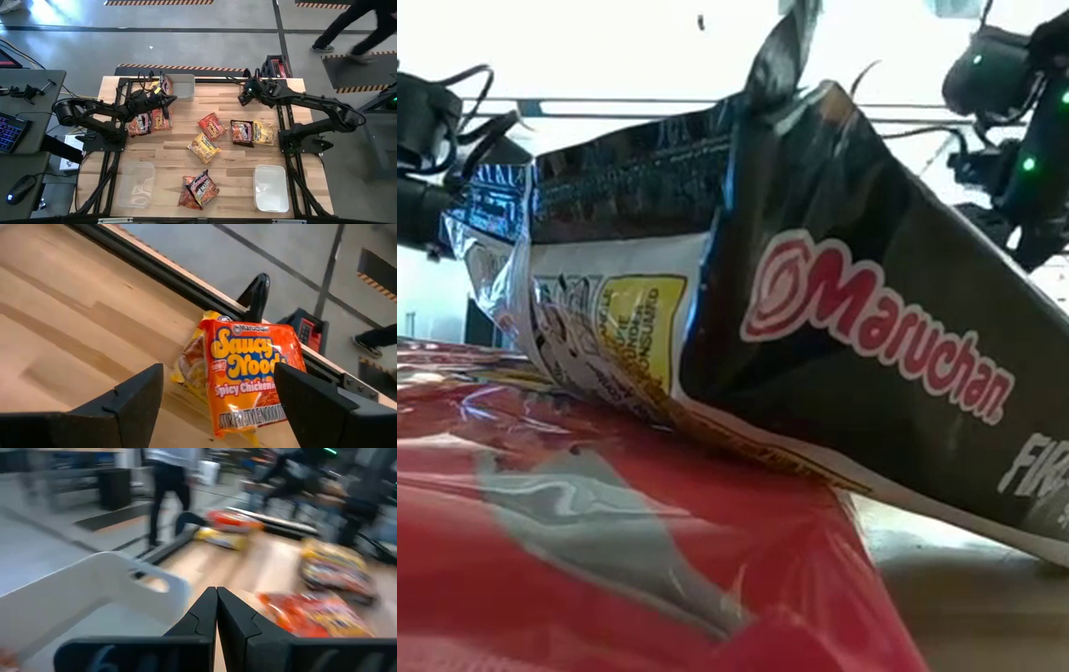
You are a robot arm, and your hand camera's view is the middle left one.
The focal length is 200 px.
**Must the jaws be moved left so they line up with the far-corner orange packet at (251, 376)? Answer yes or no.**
No

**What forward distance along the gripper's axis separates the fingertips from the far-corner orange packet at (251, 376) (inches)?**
3.1in

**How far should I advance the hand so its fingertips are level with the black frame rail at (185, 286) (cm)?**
19.3cm

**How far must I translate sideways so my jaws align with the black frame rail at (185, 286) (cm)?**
Left 3.4cm

